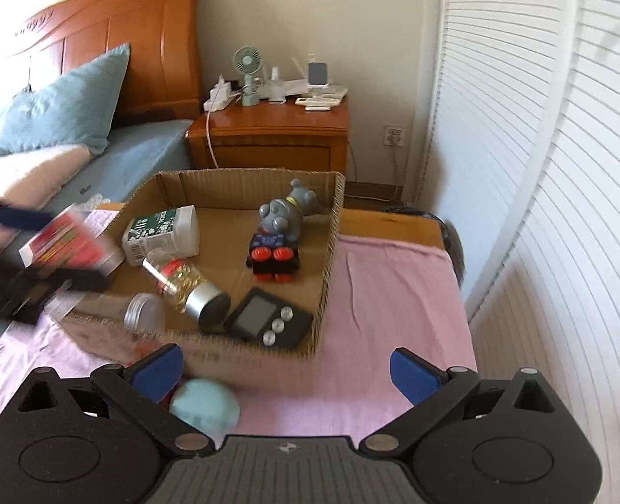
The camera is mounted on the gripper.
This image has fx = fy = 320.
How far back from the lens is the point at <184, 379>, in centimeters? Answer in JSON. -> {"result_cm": 25.1}
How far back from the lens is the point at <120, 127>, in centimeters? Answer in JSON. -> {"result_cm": 102.1}
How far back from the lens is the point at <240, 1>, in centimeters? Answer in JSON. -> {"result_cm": 89.5}
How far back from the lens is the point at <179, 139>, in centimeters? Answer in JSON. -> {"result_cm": 89.2}
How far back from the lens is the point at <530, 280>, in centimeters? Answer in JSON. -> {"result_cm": 43.6}
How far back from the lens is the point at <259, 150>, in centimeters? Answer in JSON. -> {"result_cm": 90.4}
